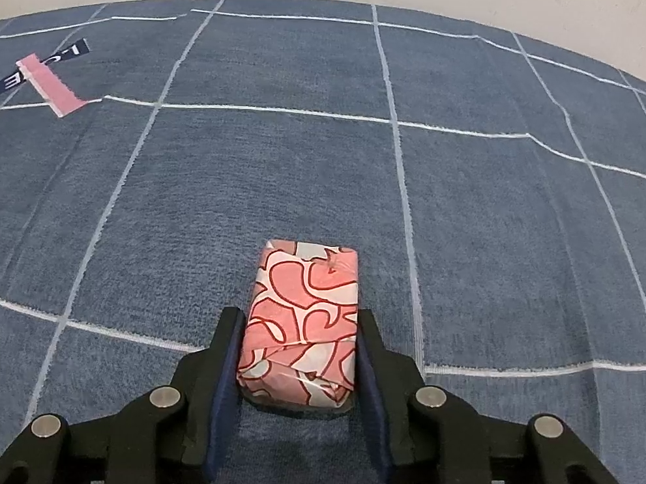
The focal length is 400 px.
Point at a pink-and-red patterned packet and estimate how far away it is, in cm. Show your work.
Position in the image: (302, 321)
Endpoints: (247, 320), (357, 334)
Size in pixels = √((357 − 247)² + (334 − 320)²) = 111 px
Actual size ≈ 3.0 cm
Depth = focal length × actual size ÷ size in pixels = 400 × 3.0 ÷ 111 = 10.8 cm
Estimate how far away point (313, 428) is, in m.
0.11
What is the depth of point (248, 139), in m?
0.19
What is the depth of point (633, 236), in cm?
15.7
